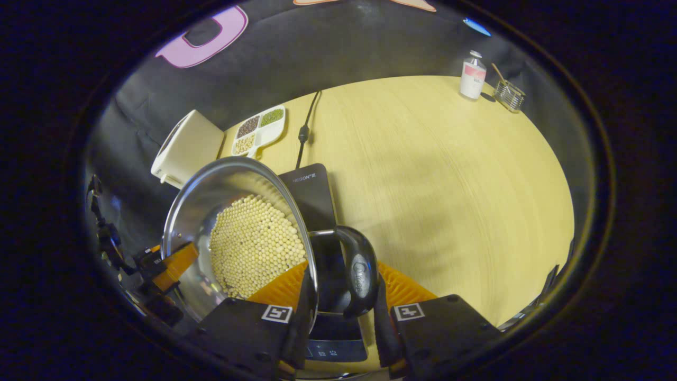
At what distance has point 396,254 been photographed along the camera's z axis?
6.55 inches

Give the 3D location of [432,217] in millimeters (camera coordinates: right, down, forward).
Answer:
(106, 30, 172)

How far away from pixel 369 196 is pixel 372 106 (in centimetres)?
19.1

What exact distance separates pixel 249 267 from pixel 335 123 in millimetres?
282

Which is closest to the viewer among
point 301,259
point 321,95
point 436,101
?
point 301,259

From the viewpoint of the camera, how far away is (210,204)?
0.692ft

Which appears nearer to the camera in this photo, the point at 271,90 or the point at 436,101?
the point at 436,101

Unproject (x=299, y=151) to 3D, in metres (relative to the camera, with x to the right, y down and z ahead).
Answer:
(-0.063, -0.078, 0.255)

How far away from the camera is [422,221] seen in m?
0.173

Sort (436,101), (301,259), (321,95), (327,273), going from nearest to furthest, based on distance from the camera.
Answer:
1. (327,273)
2. (301,259)
3. (436,101)
4. (321,95)

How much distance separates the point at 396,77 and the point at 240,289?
0.552 metres

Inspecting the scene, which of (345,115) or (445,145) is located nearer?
(445,145)

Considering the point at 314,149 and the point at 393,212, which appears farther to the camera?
the point at 314,149

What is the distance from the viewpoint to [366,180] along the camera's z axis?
20.8 cm

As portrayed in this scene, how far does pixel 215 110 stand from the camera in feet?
1.232

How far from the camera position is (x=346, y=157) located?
0.228m

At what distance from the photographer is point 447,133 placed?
0.678 ft

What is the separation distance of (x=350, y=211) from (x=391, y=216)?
4.8cm

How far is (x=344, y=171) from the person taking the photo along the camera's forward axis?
22.0cm

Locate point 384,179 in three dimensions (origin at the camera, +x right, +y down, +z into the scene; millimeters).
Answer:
(56, -21, 203)

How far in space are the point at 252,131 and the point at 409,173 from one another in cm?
34.1

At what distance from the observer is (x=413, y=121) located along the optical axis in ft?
0.747

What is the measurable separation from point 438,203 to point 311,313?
0.590 feet
